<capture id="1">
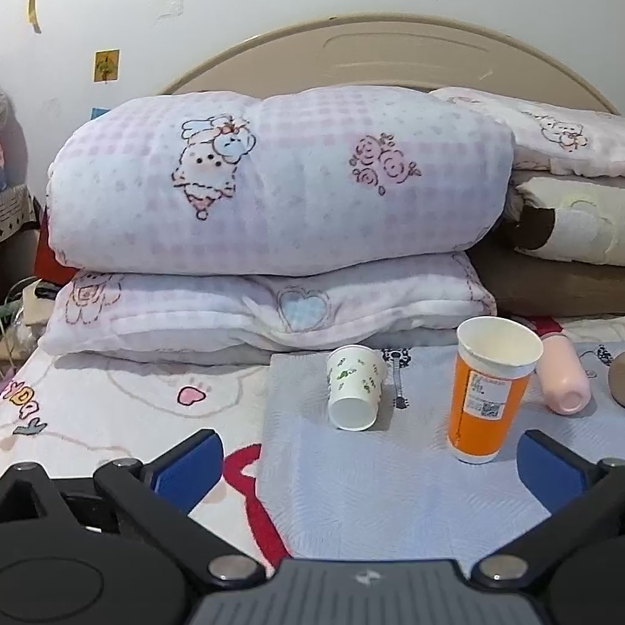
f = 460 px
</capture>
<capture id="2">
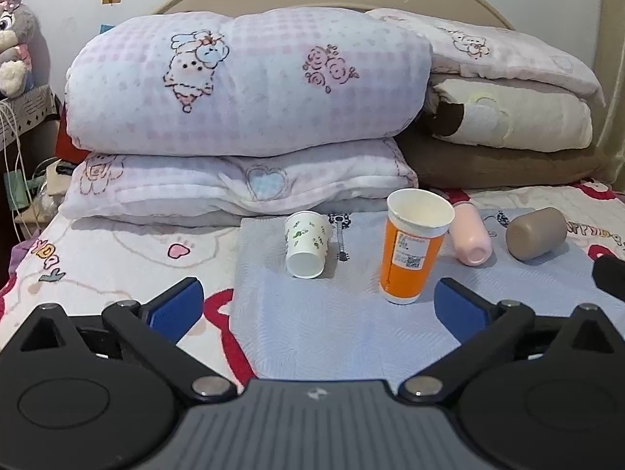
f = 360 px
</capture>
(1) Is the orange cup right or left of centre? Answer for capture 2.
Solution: Right.
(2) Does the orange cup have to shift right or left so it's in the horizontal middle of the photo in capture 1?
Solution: Left.
